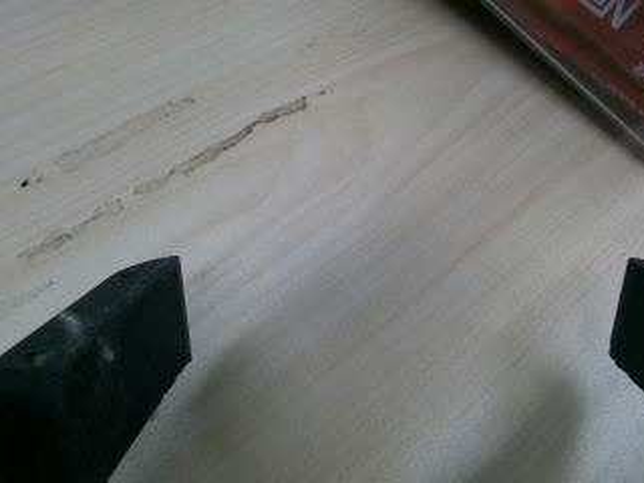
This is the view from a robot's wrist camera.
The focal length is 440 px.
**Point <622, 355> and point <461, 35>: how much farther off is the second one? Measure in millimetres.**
about 78 mm

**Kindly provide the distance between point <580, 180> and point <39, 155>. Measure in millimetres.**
about 164 mm

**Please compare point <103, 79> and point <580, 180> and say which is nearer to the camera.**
point <580, 180>

